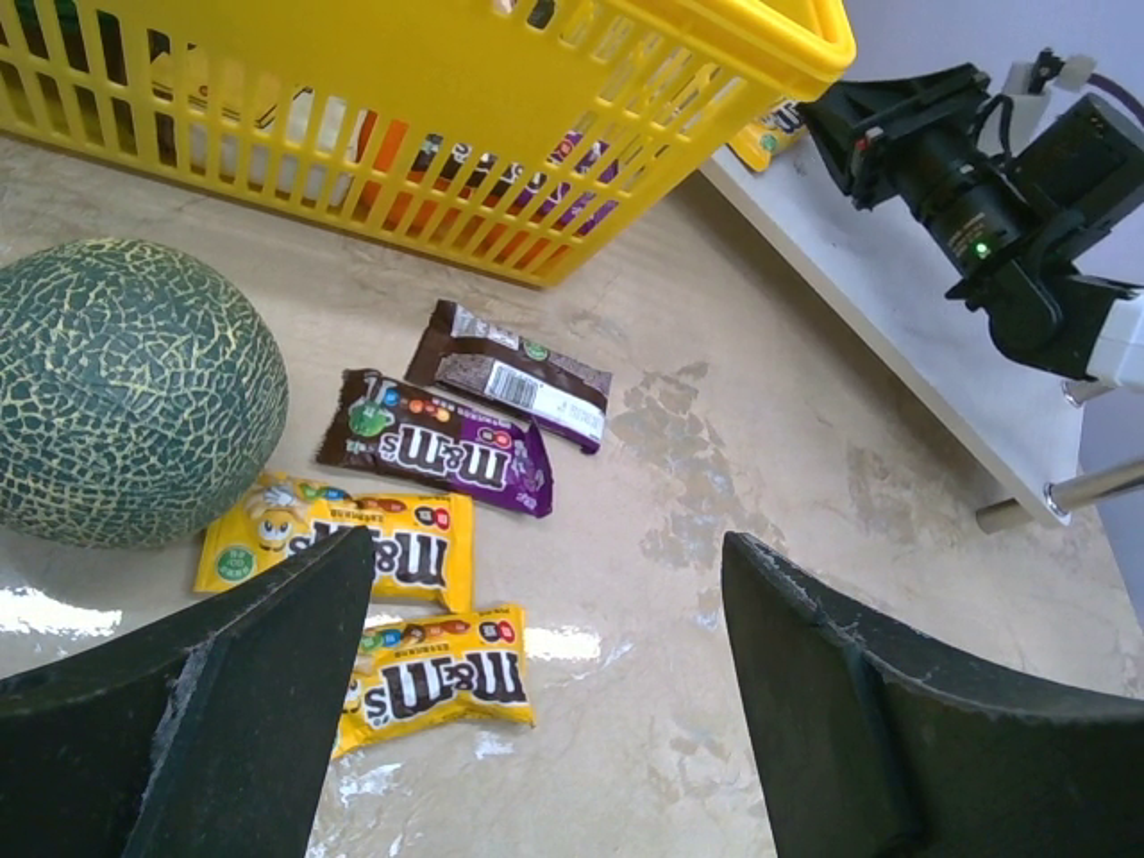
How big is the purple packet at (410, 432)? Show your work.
Physical size ≈ 12.2 cm
Endpoints: (336, 414), (549, 467)
Size in pixels = √((549 - 336)² + (467 - 414)²) = 219 px
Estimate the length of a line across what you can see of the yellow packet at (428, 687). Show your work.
Physical size ≈ 4.9 cm
Endpoints: (417, 621), (435, 725)
Size in pixels = √((435 - 417)² + (725 - 621)²) = 106 px
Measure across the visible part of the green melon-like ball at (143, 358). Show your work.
Physical size ≈ 11.1 cm
Endpoints: (143, 242), (143, 546)
Size in pixels = 546 - 242 = 304 px
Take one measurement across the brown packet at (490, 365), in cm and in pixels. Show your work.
Physical size ≈ 12.3 cm
Endpoints: (422, 338), (604, 411)
Size in pixels = √((604 - 422)² + (411 - 338)²) = 196 px
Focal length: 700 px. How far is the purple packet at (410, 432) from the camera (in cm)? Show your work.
Depth = focal length × physical size / size in pixels = 700 × 12.2 / 219 = 39.0 cm
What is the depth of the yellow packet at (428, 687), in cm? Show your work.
Depth = focal length × physical size / size in pixels = 700 × 4.9 / 106 = 32.4 cm
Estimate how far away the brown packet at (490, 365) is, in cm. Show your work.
Depth = focal length × physical size / size in pixels = 700 × 12.3 / 196 = 43.9 cm
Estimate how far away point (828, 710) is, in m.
0.088
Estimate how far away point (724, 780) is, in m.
0.404
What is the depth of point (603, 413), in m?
0.452
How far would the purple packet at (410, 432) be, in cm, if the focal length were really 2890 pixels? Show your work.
Depth = focal length × physical size / size in pixels = 2890 × 12.2 / 219 = 161.0 cm
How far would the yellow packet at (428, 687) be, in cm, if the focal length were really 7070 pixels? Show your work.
Depth = focal length × physical size / size in pixels = 7070 × 4.9 / 106 = 326.8 cm
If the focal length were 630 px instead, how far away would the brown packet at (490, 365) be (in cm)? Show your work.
Depth = focal length × physical size / size in pixels = 630 × 12.3 / 196 = 39.5 cm
